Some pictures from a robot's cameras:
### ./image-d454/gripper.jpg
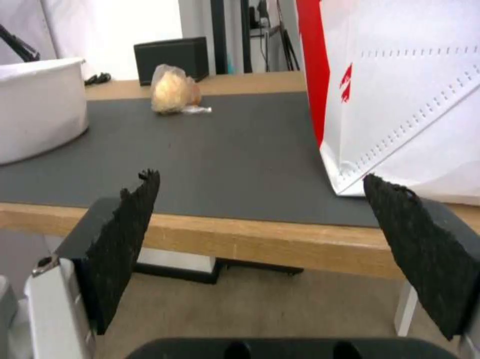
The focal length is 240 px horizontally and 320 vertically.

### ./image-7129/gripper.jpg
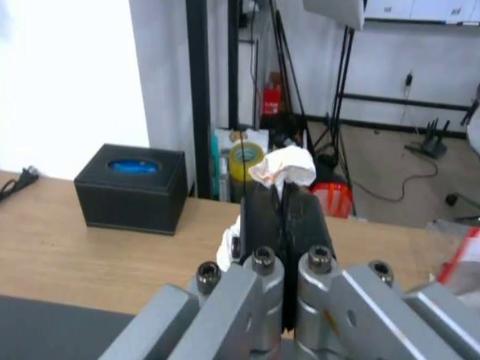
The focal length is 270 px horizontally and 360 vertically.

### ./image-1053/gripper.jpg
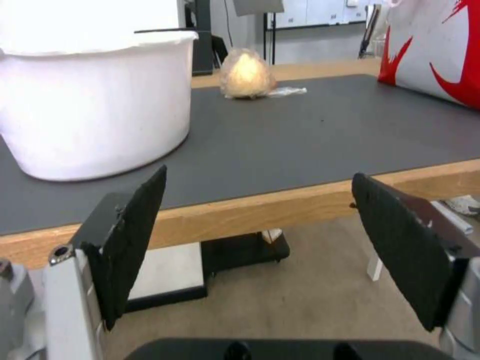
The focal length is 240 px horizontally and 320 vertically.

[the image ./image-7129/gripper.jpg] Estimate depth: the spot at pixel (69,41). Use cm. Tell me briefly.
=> 60.1 centimeters or so.
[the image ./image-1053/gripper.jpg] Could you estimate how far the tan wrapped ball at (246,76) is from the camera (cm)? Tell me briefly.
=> Looks like 43.4 centimeters.
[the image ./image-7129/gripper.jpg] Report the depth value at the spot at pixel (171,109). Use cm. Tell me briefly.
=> About 76.6 centimeters.
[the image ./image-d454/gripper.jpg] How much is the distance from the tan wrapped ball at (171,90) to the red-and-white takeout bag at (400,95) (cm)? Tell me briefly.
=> Straight line: 39.6 centimeters.
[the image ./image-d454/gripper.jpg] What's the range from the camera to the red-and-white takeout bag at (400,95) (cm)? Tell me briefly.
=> Somewhere near 20.0 centimeters.
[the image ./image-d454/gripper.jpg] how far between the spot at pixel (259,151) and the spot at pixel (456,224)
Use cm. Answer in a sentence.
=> I'd say 26.7 centimeters.
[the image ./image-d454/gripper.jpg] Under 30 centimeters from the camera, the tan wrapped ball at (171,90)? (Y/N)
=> N
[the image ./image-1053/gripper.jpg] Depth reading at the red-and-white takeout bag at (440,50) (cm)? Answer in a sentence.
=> Its depth is about 35.9 centimeters.
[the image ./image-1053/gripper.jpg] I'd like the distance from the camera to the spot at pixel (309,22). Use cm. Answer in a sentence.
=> That's 277.0 centimeters.
